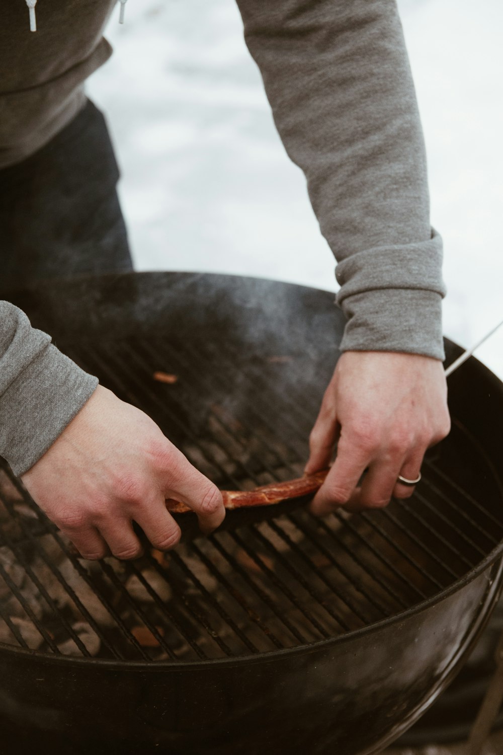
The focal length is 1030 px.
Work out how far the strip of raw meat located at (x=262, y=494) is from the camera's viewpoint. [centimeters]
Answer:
93.8
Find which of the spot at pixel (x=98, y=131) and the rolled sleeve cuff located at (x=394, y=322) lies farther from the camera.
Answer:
spot at pixel (x=98, y=131)
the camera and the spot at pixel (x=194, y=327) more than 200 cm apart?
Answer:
nope
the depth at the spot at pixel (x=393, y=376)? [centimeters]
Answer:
90.5
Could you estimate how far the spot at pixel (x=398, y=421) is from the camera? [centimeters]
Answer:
90.6
